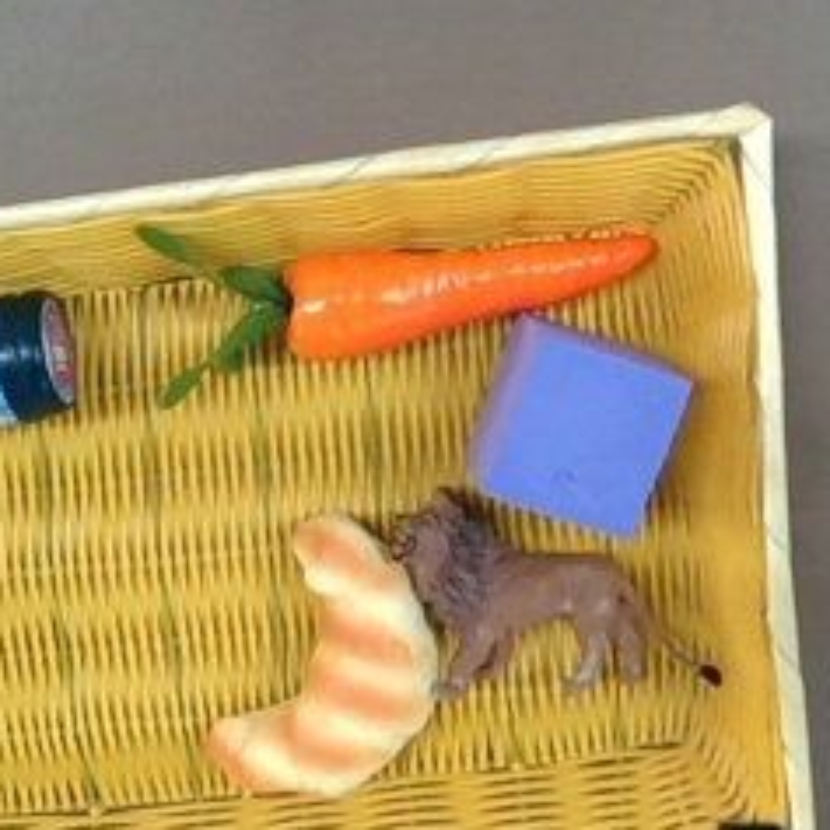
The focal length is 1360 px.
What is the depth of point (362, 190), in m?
0.475
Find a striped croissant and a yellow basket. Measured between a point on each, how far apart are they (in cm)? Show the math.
Striped croissant: pixel (320, 740), depth ≈ 52.5 cm
Yellow basket: pixel (1, 625), depth ≈ 55.6 cm
Difference across the image ≈ 13.9 cm
Depth difference = 55.6 - 52.5 = 3.1 cm
Total distance = √(difference across the image² + depth difference²) = √(13.9² + 3.1²) = 14.2 cm
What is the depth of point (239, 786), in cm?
54.5
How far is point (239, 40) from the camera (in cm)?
52.5
